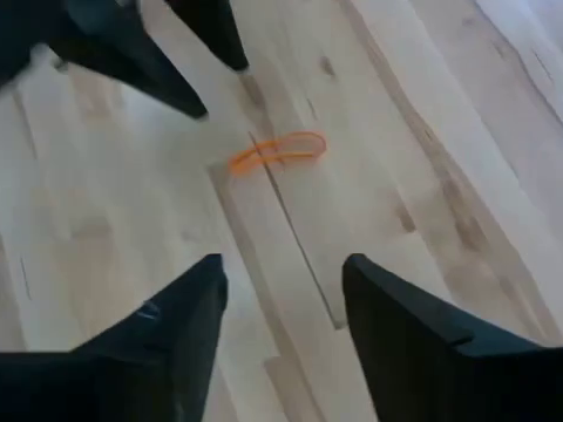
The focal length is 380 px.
For this image, determine the depth of the spot at pixel (x=435, y=28). [mm] Digits only. -> 338
Compare the depth of the spot at pixel (x=427, y=70) and the spot at pixel (x=249, y=375); which is closer to the camera? -> spot at pixel (x=249, y=375)
Find the depth of the spot at pixel (x=147, y=137). [mm] Digits only. -> 316
Depth reading at the spot at pixel (x=211, y=128)? [mm] Digits only. -> 317
If you stretched a string from the spot at pixel (x=427, y=70) straight to the spot at pixel (x=87, y=122), how long would it be? [mm] Digits only. -> 293
distance camera the spot at pixel (x=87, y=122)
[mm] Digits only. -> 320
Not the pixel distance, the real one: how far is the spot at pixel (x=249, y=375) from the spot at pixel (x=211, y=128)? [mm] Digits only. -> 196
